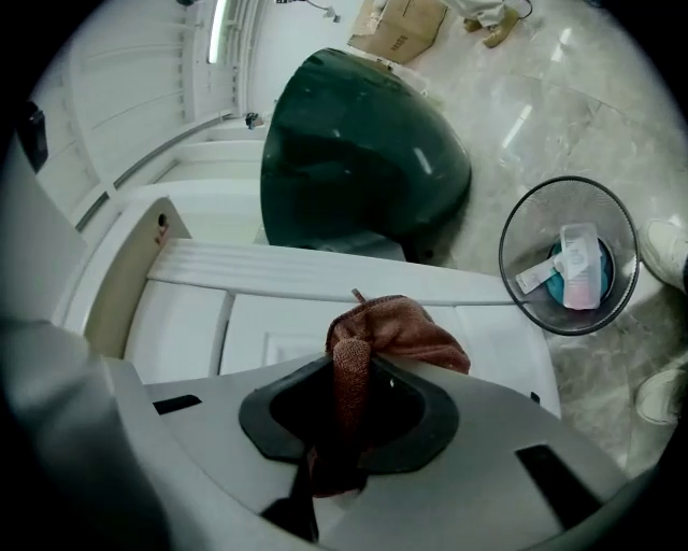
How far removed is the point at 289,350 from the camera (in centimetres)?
10.3

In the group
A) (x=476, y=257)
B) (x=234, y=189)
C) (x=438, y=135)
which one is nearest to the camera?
(x=438, y=135)

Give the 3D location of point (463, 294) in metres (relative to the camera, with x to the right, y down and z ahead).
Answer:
(0.141, 0.025, 0.177)

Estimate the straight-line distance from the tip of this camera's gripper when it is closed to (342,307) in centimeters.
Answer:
3.6

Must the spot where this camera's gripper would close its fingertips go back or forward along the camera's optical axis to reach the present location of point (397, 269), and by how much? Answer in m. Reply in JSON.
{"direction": "forward", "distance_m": 0.061}

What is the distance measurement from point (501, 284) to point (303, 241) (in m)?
0.421

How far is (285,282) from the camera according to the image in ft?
0.419

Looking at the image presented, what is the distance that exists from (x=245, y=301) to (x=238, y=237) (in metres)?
1.004

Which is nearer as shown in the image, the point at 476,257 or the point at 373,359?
the point at 373,359

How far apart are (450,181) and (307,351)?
0.696 m

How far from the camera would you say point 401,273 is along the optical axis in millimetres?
167

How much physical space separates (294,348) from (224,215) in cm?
127.9

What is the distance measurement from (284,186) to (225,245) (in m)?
0.167

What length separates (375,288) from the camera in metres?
0.147

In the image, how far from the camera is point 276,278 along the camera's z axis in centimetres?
12.8

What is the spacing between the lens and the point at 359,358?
0.094m

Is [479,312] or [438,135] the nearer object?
[479,312]

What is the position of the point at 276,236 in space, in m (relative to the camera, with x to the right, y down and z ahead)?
(-0.150, -0.079, 0.315)

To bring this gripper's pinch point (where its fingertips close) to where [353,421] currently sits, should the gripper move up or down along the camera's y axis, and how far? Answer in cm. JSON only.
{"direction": "down", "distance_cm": 4.1}

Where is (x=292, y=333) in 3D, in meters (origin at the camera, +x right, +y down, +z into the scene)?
(-0.041, 0.043, 0.110)

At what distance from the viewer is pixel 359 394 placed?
0.087m

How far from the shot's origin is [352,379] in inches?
3.48

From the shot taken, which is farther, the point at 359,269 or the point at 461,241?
the point at 461,241

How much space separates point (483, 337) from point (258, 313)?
0.750ft

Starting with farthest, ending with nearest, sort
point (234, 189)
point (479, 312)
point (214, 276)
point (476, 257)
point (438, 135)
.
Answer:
point (234, 189)
point (476, 257)
point (438, 135)
point (479, 312)
point (214, 276)

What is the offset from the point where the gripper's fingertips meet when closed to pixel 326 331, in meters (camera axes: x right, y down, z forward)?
(-0.010, -0.010, 0.011)

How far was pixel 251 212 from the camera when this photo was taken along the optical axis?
0.999 m
